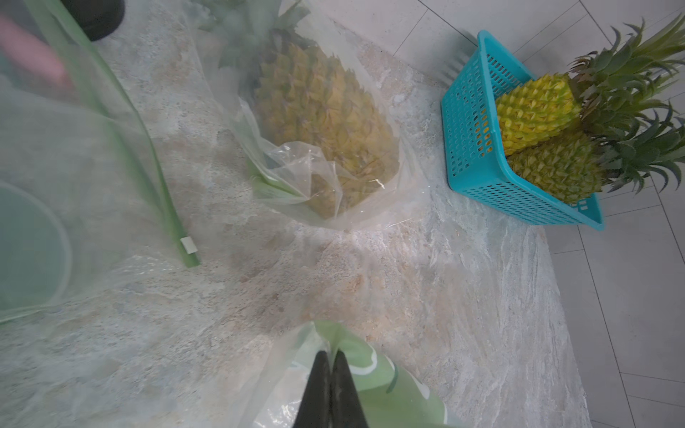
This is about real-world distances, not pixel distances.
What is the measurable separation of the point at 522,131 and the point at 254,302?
1.626 feet

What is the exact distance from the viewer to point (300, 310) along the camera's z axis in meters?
0.241

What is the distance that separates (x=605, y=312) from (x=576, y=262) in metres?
0.102

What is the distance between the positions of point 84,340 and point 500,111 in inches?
23.76

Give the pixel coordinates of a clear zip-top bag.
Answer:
(370, 207)

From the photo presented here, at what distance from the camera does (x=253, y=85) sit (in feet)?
0.625

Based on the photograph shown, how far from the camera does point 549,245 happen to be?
0.583 metres

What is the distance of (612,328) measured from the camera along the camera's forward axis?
0.483 m

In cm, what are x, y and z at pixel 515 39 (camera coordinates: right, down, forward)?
(32.9, -31.3, 43.0)

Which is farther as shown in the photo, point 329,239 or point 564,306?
point 564,306

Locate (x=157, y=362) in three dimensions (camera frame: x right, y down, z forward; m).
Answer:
(-0.133, 0.098, 0.181)

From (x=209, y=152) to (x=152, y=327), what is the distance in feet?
0.495

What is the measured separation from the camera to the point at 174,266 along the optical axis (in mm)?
199

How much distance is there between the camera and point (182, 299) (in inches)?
7.76

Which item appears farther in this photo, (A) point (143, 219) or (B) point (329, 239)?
(B) point (329, 239)

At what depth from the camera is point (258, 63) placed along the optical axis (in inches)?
7.82

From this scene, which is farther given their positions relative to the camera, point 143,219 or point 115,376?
point 143,219

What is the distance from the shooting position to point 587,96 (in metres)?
0.351
